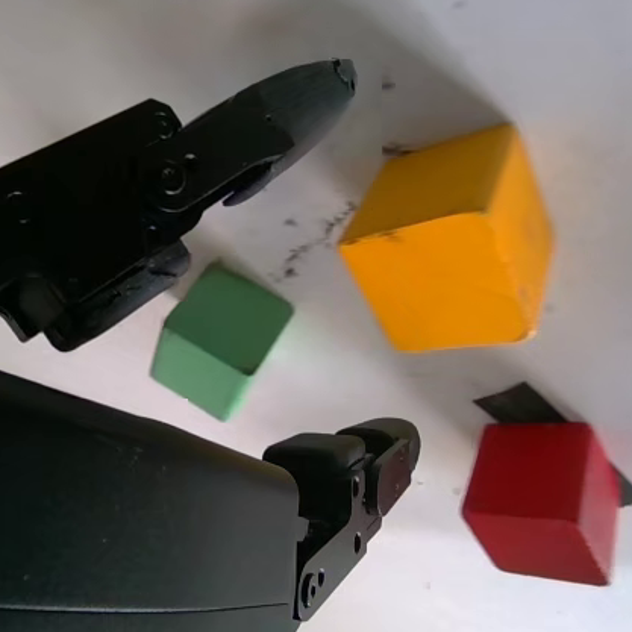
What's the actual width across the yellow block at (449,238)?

Approx. 6.8 cm.

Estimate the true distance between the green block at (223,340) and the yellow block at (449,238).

Approx. 12.2 cm.

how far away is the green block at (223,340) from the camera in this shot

Approx. 26.1 cm.

